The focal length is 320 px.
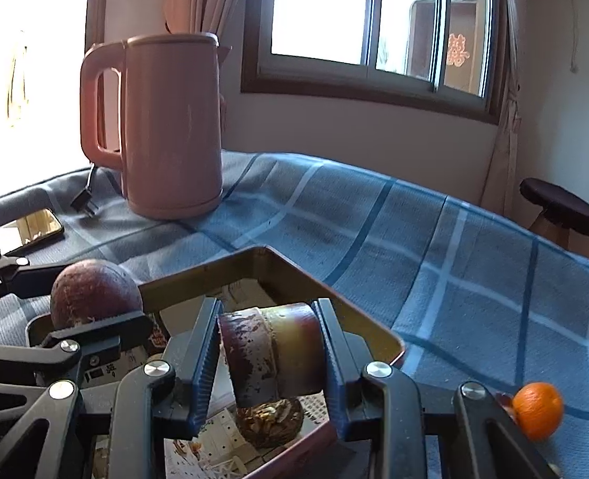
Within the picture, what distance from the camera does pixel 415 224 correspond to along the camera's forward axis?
1.169ft

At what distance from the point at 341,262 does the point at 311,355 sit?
24.3cm

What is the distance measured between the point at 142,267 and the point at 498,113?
2.338 metres

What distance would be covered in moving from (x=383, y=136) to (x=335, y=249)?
4.123 ft

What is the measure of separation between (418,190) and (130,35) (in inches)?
37.93

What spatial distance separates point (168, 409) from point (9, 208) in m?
0.428

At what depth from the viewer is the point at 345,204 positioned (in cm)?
38.7

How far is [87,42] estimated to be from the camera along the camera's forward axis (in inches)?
28.22

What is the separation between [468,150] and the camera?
1795mm

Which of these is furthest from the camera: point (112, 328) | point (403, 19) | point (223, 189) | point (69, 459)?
point (403, 19)

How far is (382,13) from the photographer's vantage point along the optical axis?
1215 mm

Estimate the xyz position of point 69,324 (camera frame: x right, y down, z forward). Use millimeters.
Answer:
(-103, 41, 119)

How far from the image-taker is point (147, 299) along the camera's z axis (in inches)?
8.28

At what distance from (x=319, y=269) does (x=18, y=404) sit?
28.5cm

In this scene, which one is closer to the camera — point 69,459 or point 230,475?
point 69,459

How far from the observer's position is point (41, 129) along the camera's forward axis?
1024 millimetres

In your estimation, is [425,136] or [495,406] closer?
[495,406]

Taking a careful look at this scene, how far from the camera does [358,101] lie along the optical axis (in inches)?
50.41

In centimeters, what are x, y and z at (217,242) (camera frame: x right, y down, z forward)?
(-8.1, 0.3, 33.5)

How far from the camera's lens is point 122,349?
125 mm

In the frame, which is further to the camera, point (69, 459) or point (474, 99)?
point (474, 99)

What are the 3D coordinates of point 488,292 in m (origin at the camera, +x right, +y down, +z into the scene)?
(0.202, 0.056, 0.288)

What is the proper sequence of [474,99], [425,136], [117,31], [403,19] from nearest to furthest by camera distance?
[117,31] < [403,19] < [425,136] < [474,99]
